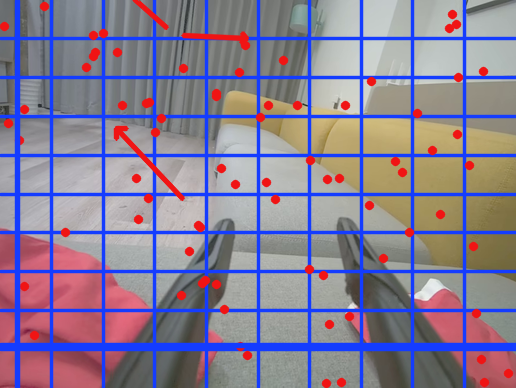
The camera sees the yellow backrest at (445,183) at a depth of 70.8 centimeters.
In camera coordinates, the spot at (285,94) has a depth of 351.3 centimeters.
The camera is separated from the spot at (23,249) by 20.6 centimeters.
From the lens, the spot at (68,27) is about 296.2 centimeters away.
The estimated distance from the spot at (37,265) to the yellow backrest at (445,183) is 87.4 centimeters.
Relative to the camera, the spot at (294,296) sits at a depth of 30.6 centimeters.
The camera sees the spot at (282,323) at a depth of 25.9 centimeters.
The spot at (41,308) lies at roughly 17.4 centimeters from the camera.
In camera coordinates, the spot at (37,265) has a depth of 20.5 centimeters.
